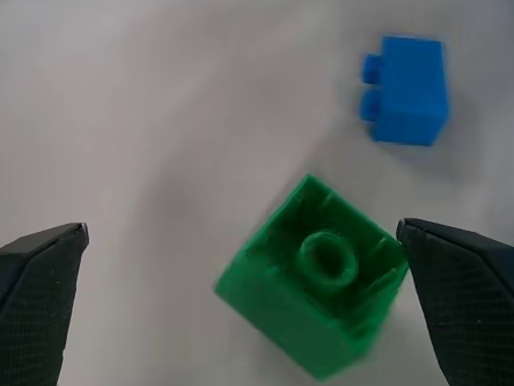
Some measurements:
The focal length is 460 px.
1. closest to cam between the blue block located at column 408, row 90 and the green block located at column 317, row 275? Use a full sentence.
Of the blue block located at column 408, row 90 and the green block located at column 317, row 275, the camera is closer to the green block.
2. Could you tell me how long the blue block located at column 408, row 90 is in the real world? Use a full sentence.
The physical length of the blue block located at column 408, row 90 comes to roughly 3.4 centimeters.
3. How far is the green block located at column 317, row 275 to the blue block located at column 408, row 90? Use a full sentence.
As the crow flies, the green block located at column 317, row 275 to the blue block located at column 408, row 90 is 6.5 centimeters.
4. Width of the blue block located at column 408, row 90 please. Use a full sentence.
The estimated width of the blue block located at column 408, row 90 is 2.4 centimeters.
